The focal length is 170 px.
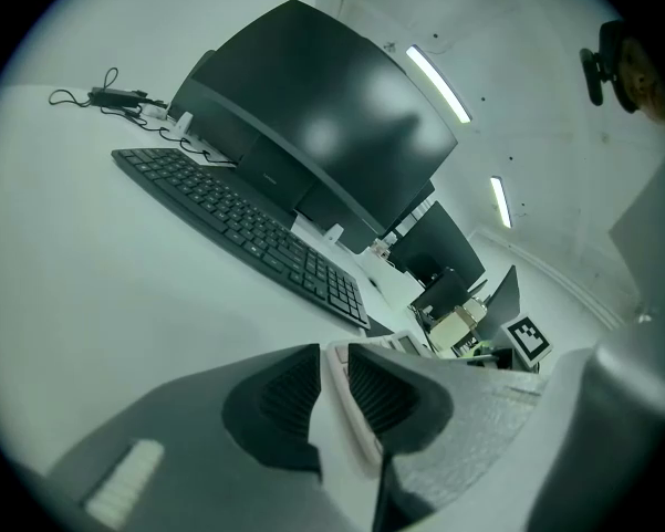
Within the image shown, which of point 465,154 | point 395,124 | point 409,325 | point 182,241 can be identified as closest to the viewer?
point 182,241

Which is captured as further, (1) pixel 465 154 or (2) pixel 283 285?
(1) pixel 465 154

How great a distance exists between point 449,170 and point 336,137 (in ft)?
11.49

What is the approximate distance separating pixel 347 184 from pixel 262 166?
0.20 meters

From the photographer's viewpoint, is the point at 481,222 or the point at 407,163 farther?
the point at 481,222

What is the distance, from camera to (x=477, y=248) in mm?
2979

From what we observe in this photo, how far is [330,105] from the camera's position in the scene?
0.23 m

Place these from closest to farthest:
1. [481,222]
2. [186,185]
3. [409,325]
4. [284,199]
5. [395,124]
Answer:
[186,185] → [395,124] → [284,199] → [409,325] → [481,222]

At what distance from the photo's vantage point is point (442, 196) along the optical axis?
277.9 cm

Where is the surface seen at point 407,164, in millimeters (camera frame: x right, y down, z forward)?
(158, -212, 299)

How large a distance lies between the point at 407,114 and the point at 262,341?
1.462 ft

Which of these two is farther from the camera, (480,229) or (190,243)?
(480,229)

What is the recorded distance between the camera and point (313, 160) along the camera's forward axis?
270mm

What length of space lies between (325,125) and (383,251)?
0.73m

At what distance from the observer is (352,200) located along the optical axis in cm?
31.4

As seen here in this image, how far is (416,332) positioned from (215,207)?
1.781 ft

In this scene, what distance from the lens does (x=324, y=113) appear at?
9.29 inches

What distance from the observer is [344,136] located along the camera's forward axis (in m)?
0.26

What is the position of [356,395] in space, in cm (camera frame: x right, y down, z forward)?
(1.7, 9.0, 9.9)

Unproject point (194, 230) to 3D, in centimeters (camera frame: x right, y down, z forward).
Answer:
(-13.8, -3.5, 13.7)

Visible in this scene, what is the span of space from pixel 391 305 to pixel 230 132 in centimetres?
64.5

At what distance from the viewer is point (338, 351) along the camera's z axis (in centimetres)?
14.8

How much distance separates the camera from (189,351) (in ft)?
0.24
